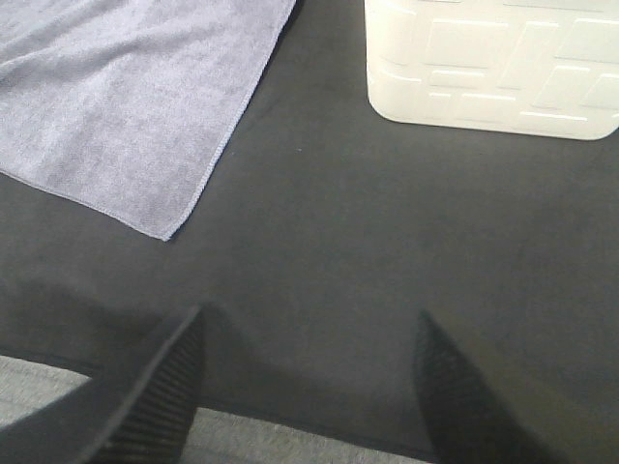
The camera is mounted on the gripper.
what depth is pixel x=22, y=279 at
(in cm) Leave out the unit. 39.6
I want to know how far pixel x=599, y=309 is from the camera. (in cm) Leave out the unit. 36.8
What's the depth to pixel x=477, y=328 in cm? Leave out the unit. 36.5
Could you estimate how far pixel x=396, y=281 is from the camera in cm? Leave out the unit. 38.4
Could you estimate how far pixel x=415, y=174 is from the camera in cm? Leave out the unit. 42.6
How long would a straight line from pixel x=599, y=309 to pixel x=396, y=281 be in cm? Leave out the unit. 15.1
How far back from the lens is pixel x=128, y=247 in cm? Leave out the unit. 40.5
